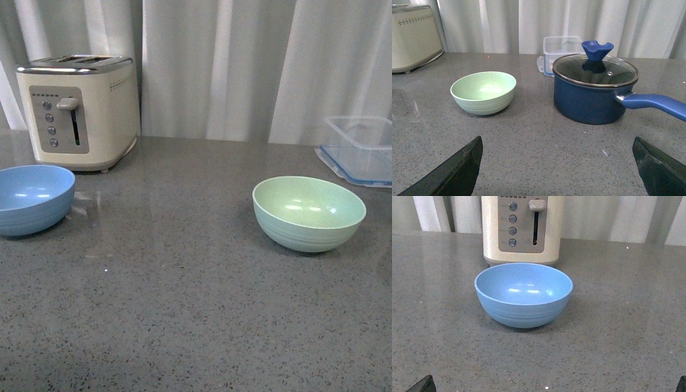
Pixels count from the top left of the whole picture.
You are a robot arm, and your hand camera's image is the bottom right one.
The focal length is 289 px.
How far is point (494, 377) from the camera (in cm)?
31.8
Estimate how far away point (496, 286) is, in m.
0.44
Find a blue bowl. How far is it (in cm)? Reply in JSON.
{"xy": [523, 295], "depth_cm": 45.6}
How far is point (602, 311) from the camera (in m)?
0.45
